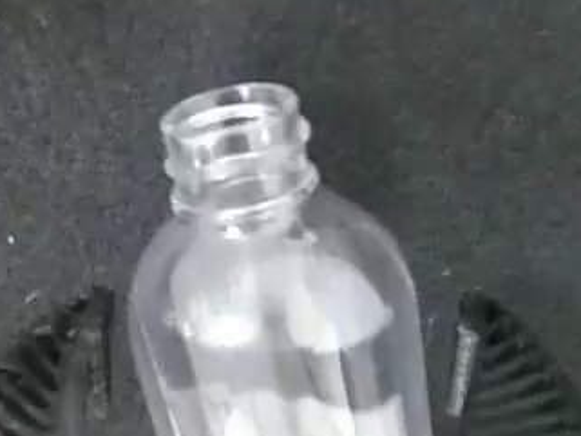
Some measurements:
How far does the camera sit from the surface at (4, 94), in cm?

12.6 cm

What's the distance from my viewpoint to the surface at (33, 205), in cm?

13.5 cm

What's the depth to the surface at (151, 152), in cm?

13.2 cm

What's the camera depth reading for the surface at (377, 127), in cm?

13.2 cm

